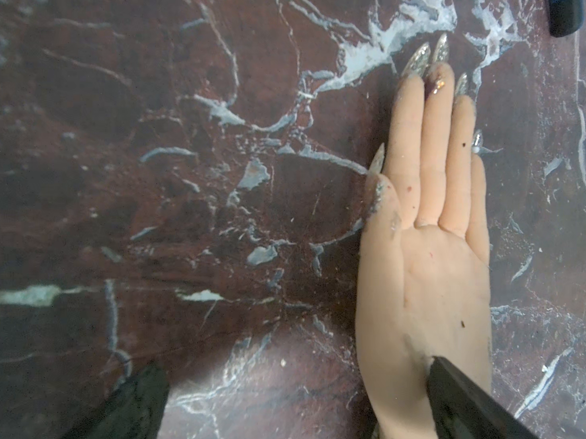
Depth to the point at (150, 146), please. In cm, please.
9.4

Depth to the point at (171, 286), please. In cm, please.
10.0

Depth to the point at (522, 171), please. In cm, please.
20.3

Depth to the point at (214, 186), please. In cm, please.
10.4

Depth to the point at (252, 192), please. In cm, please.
11.1

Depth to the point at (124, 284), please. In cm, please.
9.3

